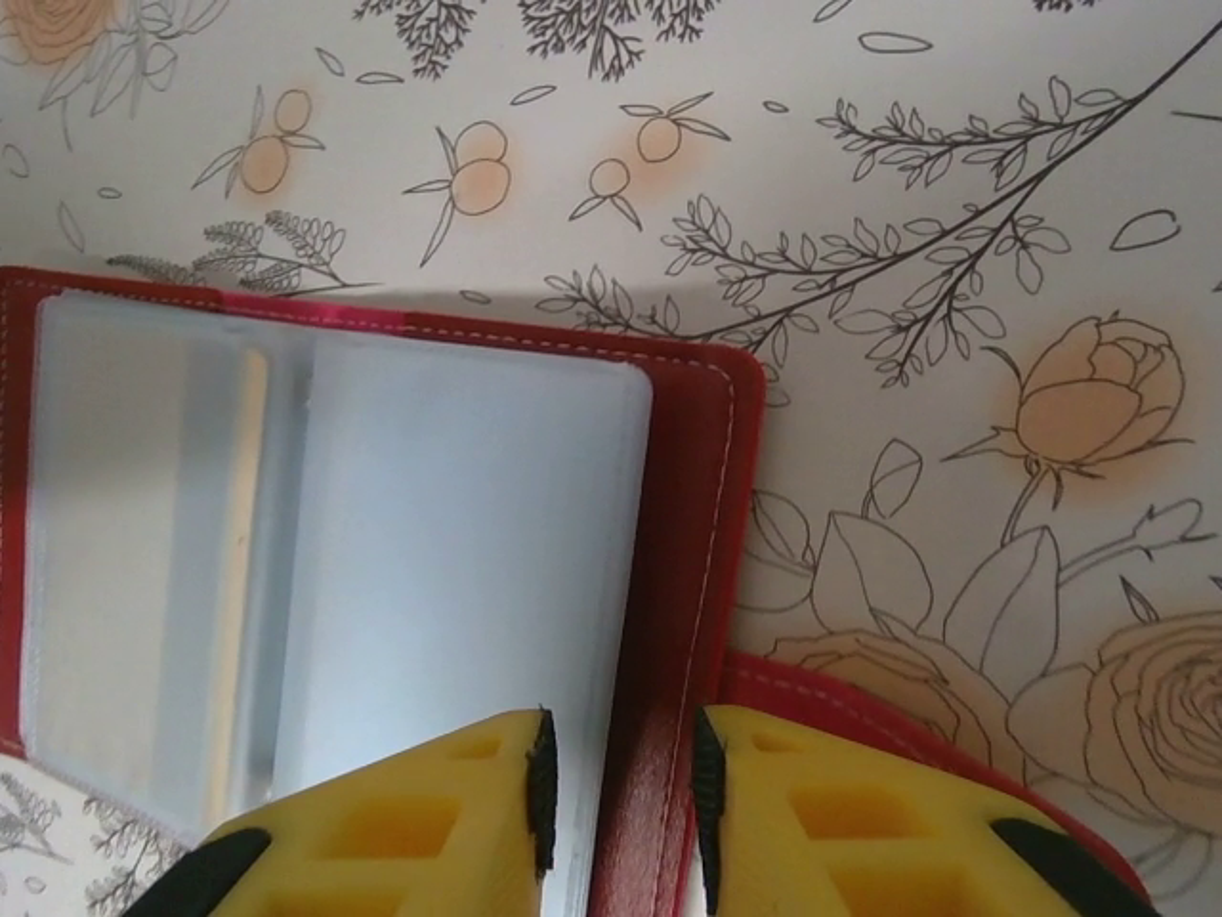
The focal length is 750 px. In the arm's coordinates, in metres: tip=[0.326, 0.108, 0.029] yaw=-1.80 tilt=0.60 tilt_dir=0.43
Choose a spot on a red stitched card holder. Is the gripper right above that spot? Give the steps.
Red stitched card holder: pixel (707, 405)
Spot straight below the gripper: (662, 710)
Gap right in the picture ≈ 0.007 m
Gap up in the picture ≈ 0.043 m
Picture right, in the arm's axes = (cos(yaw), sin(yaw)) = (cos(-1.80), sin(-1.80)) = (-0.227, -0.974)
Picture up, in the arm's axes = (-sin(yaw), cos(yaw)) = (0.974, -0.227)
Move = gap right × picture right + gap up × picture up = 0.007 × (-0.227, -0.974) + 0.043 × (0.974, -0.227) = (0.040, -0.017) m
New position = tip + move = (0.326, 0.108) + (0.040, -0.017) = (0.366, 0.091) m
Length of the move = √(0.040² + (-0.017)²) = 0.043 m
Lined up (within 0.02 m)? 0.043 ≥ 0.02, so no
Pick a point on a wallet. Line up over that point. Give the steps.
Wallet: pixel (287, 411)
Spot straight below the gripper: (662, 710)
Gap right in the picture ≈ -0.063 m
Gap up in the picture ≈ 0.045 m
Picture right, in the arm's axes = (cos(yaw), sin(yaw)) = (cos(-1.80), sin(-1.80)) = (-0.227, -0.974)
Picture up, in the arm's axes = (-sin(yaw), cos(yaw)) = (0.974, -0.227)
Move = gap right × picture right + gap up × picture up = -0.063 × (-0.227, -0.974) + 0.045 × (0.974, -0.227) = (0.058, 0.051) m
New position = tip + move = (0.326, 0.108) + (0.058, 0.051) = (0.384, 0.159) m
Length of the move = √(0.058² + 0.051²) = 0.077 m
Already lined up (within 0.02 m)? 0.077 ≥ 0.02, so no
